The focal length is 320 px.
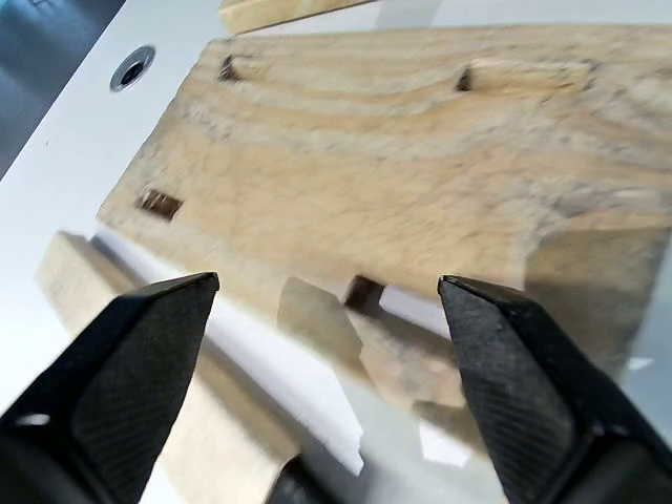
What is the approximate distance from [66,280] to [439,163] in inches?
7.93

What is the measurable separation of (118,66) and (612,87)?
1.311ft

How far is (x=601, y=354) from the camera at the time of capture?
0.08 m

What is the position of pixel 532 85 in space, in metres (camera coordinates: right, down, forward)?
(0.066, -0.061, 0.106)

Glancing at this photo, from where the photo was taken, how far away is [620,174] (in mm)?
87

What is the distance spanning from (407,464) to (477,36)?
0.503 feet

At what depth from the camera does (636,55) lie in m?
0.10

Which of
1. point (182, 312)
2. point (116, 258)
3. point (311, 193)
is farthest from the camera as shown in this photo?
point (116, 258)

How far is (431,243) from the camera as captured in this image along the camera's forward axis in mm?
99

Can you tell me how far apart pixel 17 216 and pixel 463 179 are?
1.224ft

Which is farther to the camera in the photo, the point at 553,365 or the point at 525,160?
the point at 525,160

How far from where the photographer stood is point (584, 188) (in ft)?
0.29

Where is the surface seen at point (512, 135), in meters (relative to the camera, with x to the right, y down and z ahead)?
(0.056, -0.042, 0.101)

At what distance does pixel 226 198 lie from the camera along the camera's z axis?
14.2 cm

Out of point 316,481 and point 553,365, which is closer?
point 553,365

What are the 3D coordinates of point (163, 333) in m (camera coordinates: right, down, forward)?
(-0.039, 0.014, 0.071)

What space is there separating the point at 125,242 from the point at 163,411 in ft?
0.56

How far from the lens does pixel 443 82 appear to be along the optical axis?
0.12 m

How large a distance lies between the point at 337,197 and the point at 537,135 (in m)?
0.07

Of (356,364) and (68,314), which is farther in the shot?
(68,314)

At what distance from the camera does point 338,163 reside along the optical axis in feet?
0.41

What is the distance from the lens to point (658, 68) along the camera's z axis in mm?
92

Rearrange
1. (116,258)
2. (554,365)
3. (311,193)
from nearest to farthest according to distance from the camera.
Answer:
1. (554,365)
2. (311,193)
3. (116,258)
